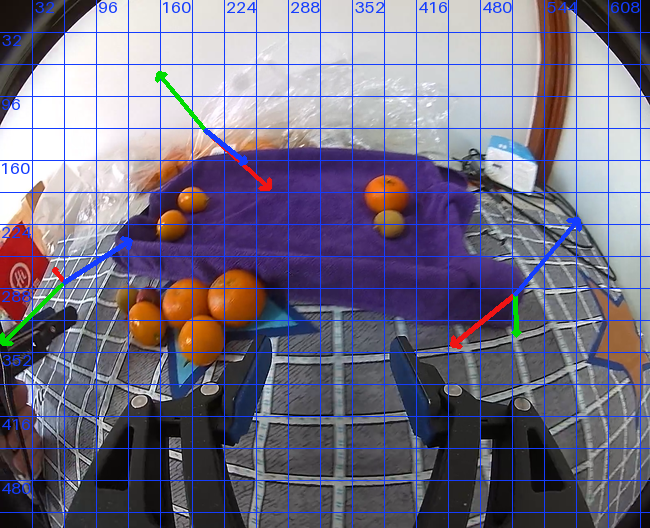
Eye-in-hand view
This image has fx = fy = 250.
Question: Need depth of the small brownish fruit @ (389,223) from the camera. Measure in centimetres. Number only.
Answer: 20.3

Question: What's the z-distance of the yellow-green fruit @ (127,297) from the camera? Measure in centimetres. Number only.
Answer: 16.1

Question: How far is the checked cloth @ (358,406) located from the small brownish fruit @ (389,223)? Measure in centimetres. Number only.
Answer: 14.4

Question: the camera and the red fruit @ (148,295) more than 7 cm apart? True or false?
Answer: True.

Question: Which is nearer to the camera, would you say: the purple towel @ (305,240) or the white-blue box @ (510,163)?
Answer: purple towel

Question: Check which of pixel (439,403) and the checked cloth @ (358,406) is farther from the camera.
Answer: checked cloth @ (358,406)

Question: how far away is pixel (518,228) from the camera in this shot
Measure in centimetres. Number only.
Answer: 23.0

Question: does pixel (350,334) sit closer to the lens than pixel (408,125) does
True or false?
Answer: True.

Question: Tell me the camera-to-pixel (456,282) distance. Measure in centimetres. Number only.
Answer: 14.2

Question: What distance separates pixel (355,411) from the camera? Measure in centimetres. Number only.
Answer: 12.5

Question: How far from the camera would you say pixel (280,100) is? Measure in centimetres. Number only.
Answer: 33.7

